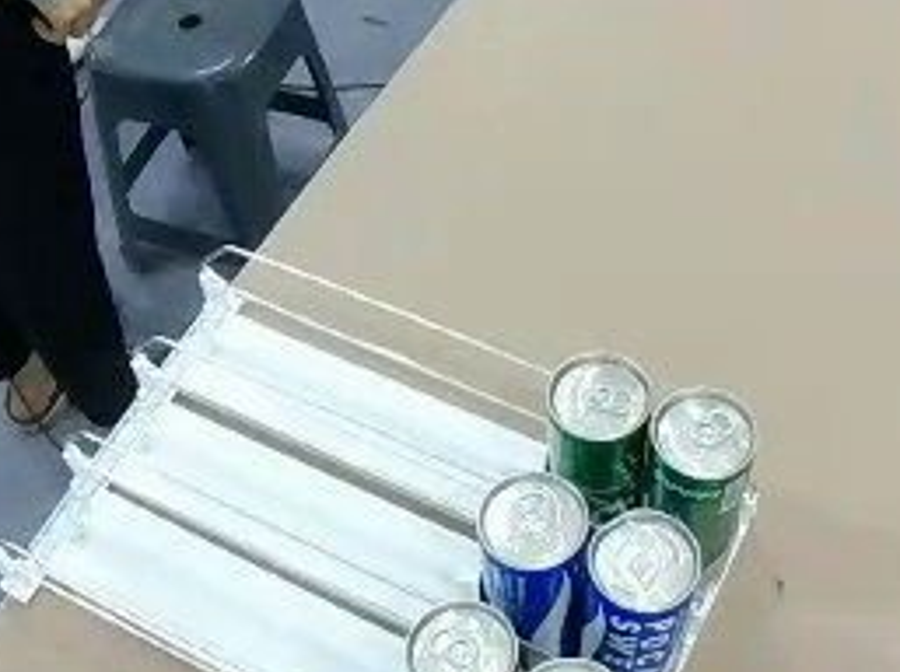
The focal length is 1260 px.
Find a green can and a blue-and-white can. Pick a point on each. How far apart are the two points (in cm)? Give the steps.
Green can: at (702, 428), depth ≈ 59.9 cm
Blue-and-white can: at (530, 512), depth ≈ 58.1 cm
Offset in the image plane ≈ 9.2 cm
Depth offset = 59.9 - 58.1 = 1.8 cm
Total distance = √(offset in the image plane² + depth offset²) = √(9.2² + 1.8²) = 9.4 cm
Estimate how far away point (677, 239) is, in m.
0.836
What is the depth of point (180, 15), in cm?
166.9
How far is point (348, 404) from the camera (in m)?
0.773
